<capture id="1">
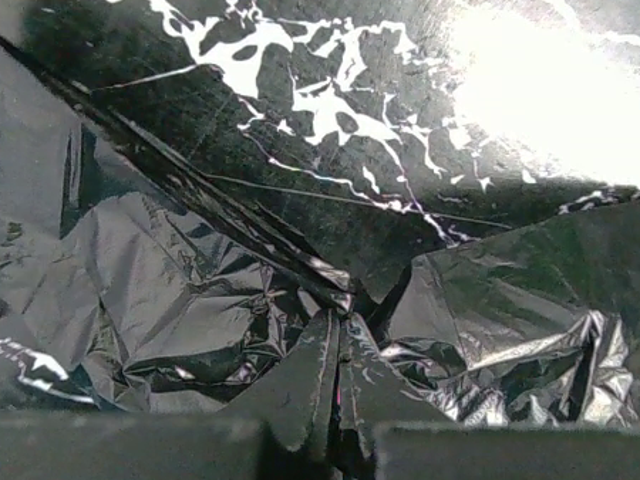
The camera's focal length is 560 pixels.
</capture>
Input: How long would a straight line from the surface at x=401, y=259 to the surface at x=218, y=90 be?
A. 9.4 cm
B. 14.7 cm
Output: A.
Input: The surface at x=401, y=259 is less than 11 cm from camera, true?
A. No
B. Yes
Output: A.
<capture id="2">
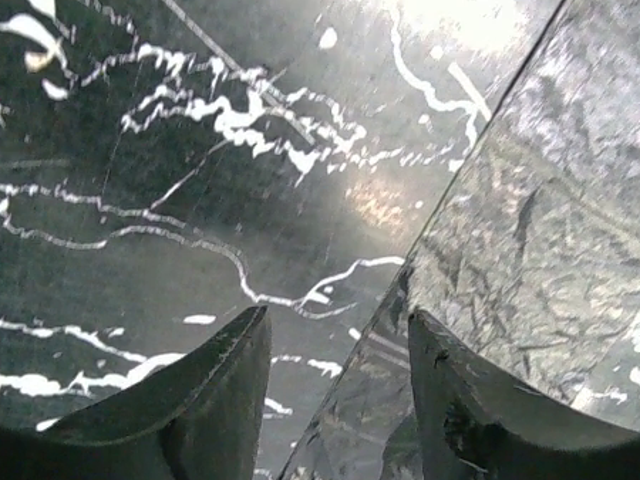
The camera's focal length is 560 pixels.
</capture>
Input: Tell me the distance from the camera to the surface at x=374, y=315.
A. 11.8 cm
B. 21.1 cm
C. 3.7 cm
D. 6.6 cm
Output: B.
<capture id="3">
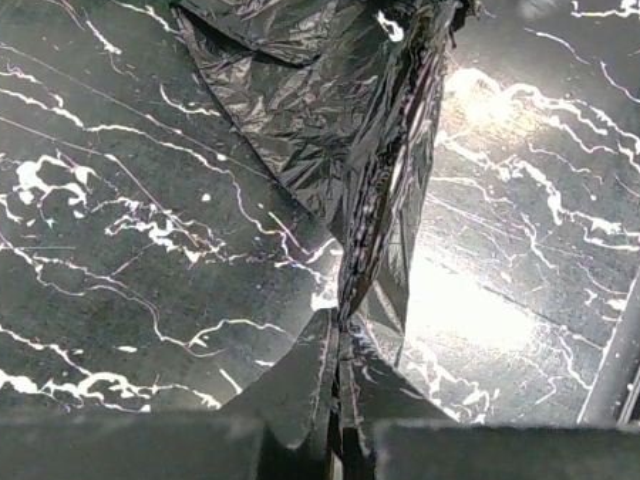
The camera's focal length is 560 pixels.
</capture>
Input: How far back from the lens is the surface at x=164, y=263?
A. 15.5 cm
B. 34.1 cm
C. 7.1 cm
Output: B.
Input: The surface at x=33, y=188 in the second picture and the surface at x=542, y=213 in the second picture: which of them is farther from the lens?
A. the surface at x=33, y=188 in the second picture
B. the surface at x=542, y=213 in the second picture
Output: B.
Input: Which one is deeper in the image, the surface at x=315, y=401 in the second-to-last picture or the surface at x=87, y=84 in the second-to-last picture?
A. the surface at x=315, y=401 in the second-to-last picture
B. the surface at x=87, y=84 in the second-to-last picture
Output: A.
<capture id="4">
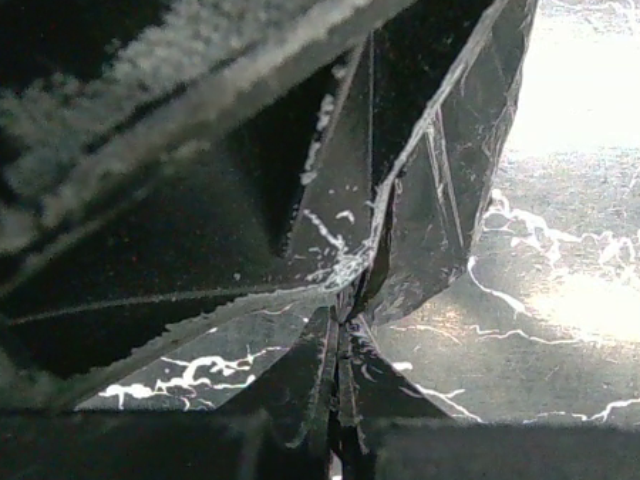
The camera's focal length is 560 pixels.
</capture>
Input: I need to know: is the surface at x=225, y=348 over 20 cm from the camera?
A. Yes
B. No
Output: A.
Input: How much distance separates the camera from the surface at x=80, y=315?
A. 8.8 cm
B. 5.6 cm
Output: B.
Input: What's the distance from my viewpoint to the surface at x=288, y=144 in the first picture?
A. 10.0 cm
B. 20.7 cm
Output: B.
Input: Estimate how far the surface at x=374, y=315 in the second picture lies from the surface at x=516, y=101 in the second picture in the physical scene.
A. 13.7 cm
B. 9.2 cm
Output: B.
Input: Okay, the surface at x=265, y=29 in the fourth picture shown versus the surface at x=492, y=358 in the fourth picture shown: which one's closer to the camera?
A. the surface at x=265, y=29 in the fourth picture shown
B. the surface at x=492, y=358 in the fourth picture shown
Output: A.
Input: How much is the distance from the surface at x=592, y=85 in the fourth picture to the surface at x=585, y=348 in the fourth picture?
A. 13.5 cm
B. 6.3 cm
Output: A.
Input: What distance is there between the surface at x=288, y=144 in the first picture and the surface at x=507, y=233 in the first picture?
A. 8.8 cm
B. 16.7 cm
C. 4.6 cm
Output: A.
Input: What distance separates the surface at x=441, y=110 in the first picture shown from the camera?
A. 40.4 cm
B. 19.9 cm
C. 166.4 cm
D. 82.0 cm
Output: B.
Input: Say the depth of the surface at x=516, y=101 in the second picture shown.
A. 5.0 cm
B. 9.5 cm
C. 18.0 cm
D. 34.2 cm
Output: C.
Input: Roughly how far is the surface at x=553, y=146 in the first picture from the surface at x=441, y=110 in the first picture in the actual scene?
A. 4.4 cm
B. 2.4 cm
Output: A.
